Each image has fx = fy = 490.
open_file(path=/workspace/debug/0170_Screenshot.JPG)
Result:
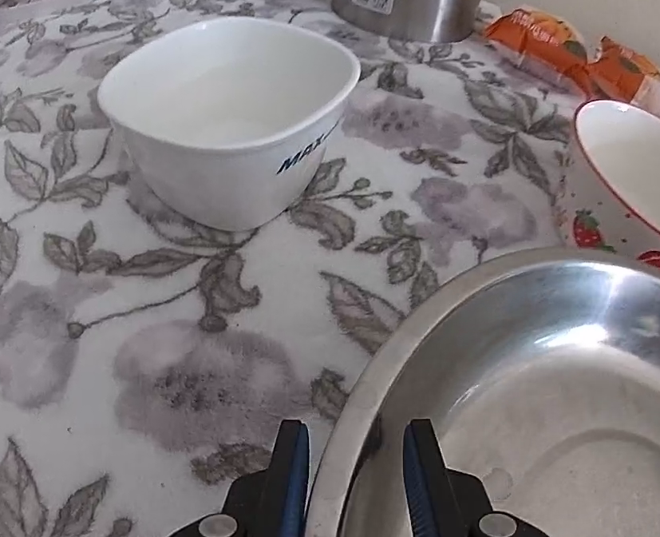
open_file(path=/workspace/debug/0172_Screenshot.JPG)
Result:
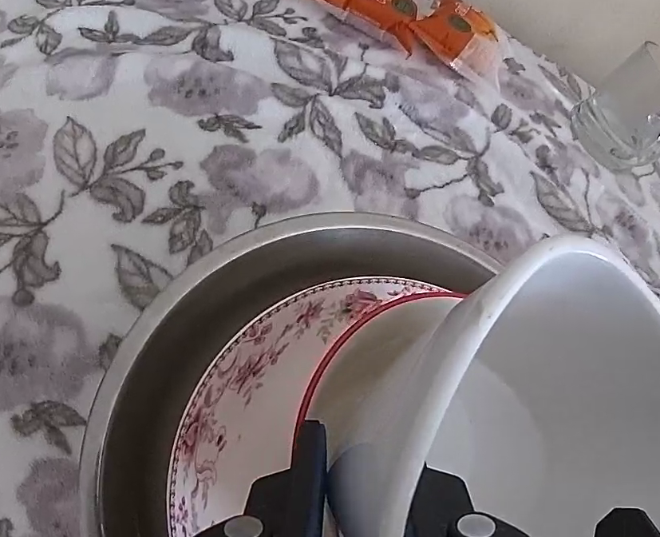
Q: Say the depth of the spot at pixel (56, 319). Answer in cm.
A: 21
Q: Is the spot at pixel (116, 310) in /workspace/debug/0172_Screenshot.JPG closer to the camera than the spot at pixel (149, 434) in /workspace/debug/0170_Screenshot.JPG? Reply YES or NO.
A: NO
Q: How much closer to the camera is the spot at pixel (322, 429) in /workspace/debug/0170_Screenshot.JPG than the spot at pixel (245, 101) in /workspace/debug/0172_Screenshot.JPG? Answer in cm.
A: 12
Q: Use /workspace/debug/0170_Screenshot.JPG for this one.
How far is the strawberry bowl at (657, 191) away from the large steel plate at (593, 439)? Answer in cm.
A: 18
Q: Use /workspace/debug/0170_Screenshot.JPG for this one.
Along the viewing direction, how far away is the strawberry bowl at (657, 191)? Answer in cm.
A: 25
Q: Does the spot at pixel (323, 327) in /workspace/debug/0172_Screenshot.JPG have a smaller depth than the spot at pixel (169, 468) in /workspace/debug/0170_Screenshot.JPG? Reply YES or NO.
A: NO
